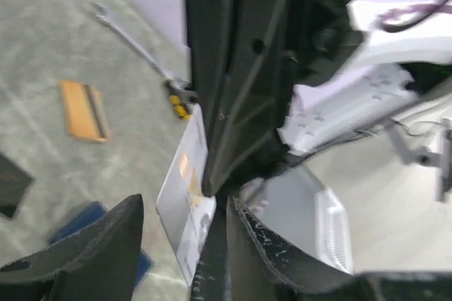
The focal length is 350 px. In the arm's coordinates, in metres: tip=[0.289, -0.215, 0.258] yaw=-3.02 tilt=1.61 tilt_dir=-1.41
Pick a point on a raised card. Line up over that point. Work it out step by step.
Raised card: pixel (185, 189)
Spot straight below the gripper: (184, 203)
Offset right in the picture ≈ 0.000 m
Offset up in the picture ≈ 0.007 m
Picture right, in the arm's axes = (cos(yaw), sin(yaw)) = (cos(-3.02), sin(-3.02)) = (-0.993, -0.121)
Picture up, in the arm's axes = (-sin(yaw), cos(yaw)) = (0.121, -0.993)
Move = offset right * picture right + offset up * picture up = 0.000 * (-0.993, -0.121) + 0.007 * (0.121, -0.993) = (0.001, -0.007) m
Target = tip + move = (0.289, -0.215) + (0.001, -0.007) = (0.290, -0.222) m
Distance to move = sqrt(0.001^2 + (-0.007)^2) = 0.007 m
Lined up to begin with (within 0.02 m)? 0.007 < 0.02, so yes
